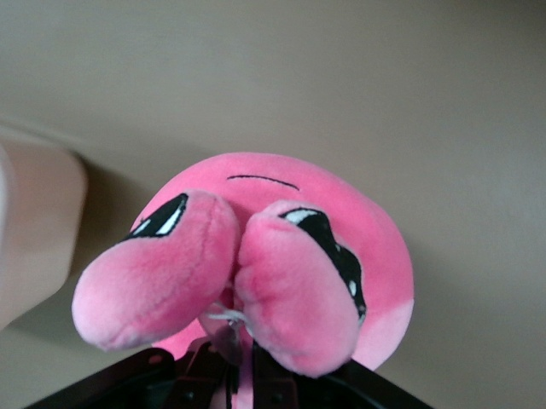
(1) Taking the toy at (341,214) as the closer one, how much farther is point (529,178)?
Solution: About 0.201 meters
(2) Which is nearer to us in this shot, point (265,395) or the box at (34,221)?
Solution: Point (265,395)
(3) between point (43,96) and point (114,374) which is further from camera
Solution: Point (43,96)
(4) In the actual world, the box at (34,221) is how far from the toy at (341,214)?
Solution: About 0.300 meters
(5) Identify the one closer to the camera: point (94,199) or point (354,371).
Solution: Point (354,371)
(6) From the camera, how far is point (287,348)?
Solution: About 0.089 meters
